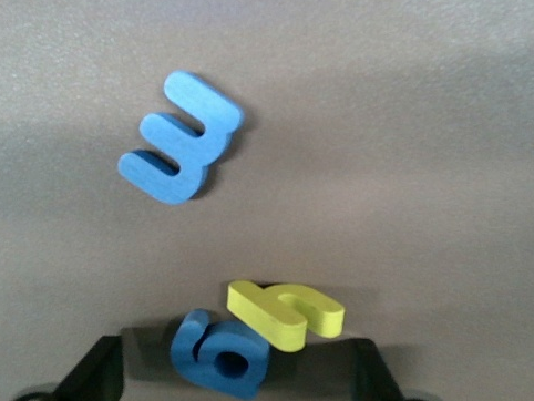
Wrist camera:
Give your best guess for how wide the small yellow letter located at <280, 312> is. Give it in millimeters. Around 33mm.
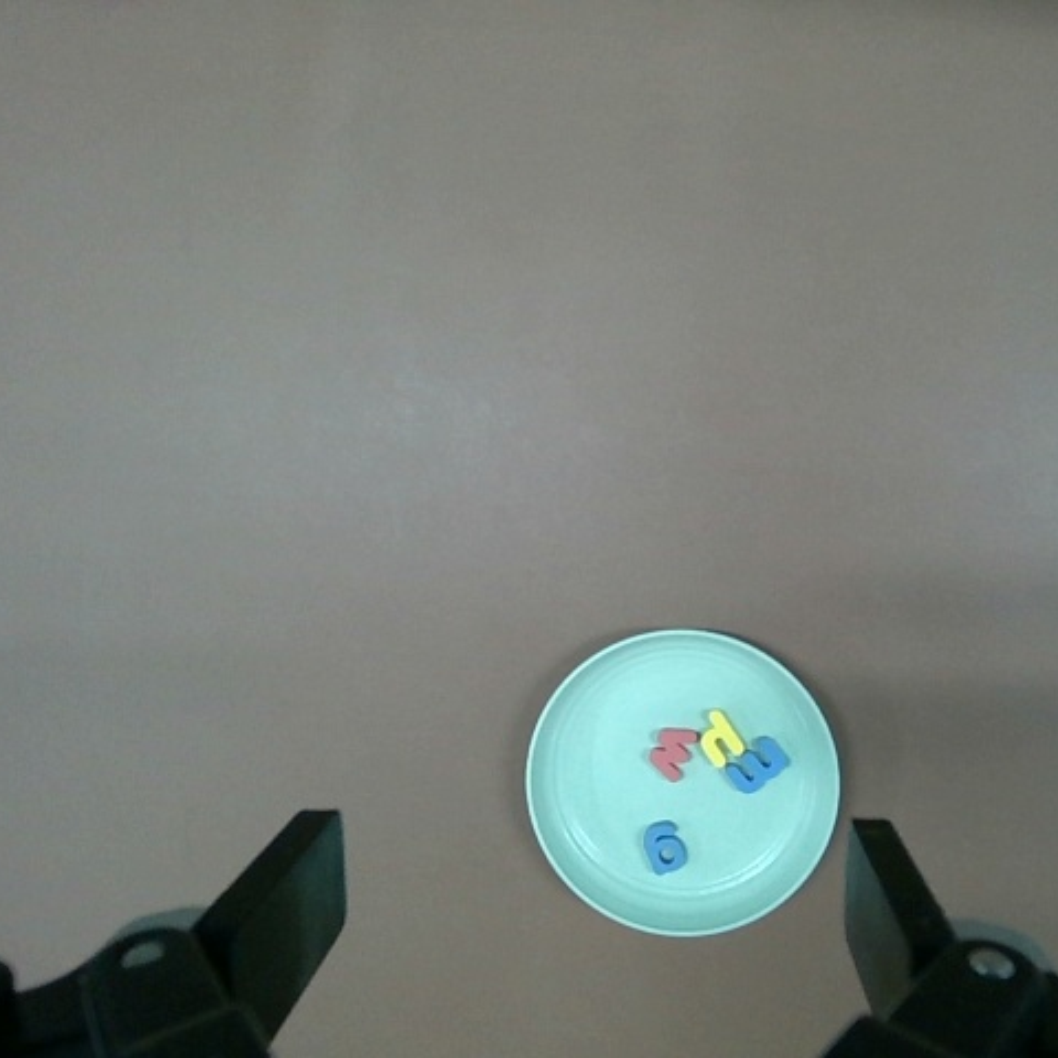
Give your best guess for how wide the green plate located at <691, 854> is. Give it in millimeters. Around 199mm.
